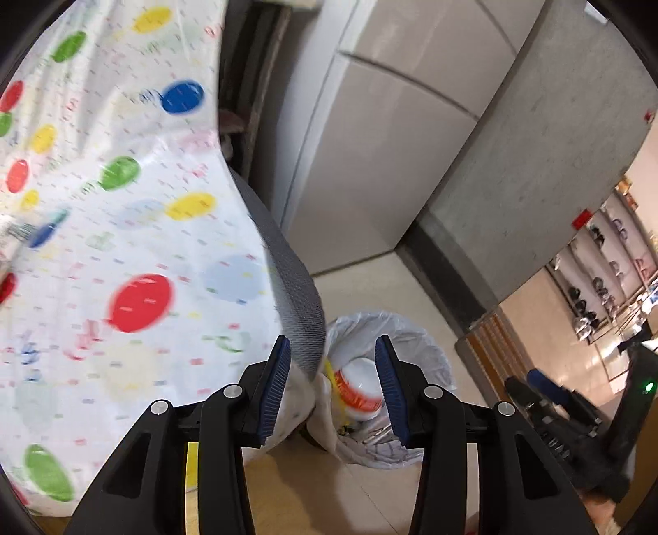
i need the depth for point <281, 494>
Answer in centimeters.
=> approx. 41.6 centimeters
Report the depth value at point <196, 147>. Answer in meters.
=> approx. 0.242 meters
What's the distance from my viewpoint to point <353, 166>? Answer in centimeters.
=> approx. 48.0 centimeters
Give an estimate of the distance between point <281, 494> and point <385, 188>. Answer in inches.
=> approx. 30.9 inches
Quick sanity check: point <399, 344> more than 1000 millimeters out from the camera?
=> no
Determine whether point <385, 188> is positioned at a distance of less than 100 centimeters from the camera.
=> yes
